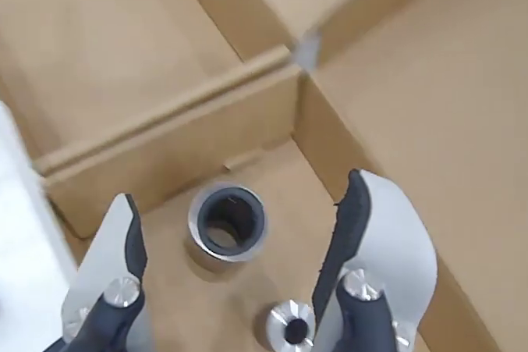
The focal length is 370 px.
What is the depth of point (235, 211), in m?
0.25
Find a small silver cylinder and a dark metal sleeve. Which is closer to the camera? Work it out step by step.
Small silver cylinder: pixel (291, 330), depth ≈ 23.7 cm
Dark metal sleeve: pixel (228, 227), depth ≈ 26.4 cm
Compare the depths: 23.7 < 26.4
Closer to the camera: small silver cylinder
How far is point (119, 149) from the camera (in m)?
0.24
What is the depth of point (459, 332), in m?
0.25
